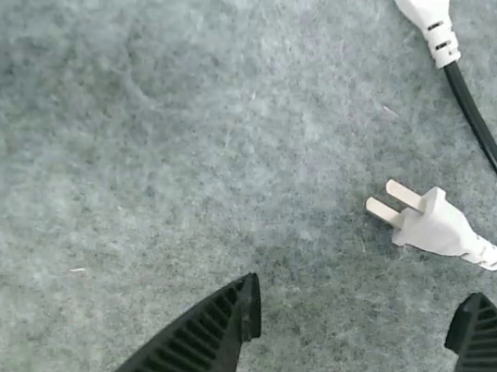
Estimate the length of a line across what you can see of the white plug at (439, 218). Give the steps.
True size ~ 2.0 cm
Edges: (431, 251), (446, 197)
Size in the image = sqrt((446 - 431)**2 + (251 - 197)**2) = 56 px
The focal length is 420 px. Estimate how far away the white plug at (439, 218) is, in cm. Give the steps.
Depth = focal length * true size / size in the image = 420 * 2.0 / 56 = 15.0 cm
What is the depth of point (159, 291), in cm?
13.9
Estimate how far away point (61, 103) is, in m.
0.132
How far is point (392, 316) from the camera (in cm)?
15.6
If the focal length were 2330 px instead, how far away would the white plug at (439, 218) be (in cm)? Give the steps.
Depth = focal length * true size / size in the image = 2330 * 2.0 / 56 = 83.2 cm
